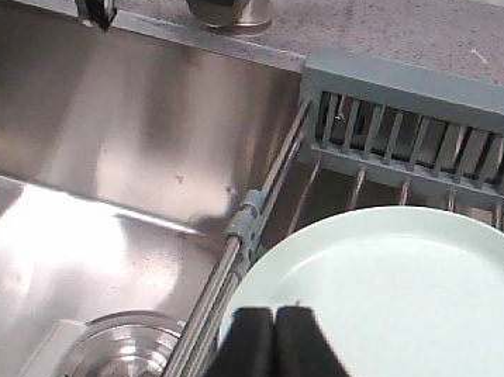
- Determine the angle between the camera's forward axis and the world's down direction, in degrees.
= 51
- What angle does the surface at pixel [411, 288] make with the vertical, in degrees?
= 72
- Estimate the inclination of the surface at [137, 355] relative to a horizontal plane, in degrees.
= 4
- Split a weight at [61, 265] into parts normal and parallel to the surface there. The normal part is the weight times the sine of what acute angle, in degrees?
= 86
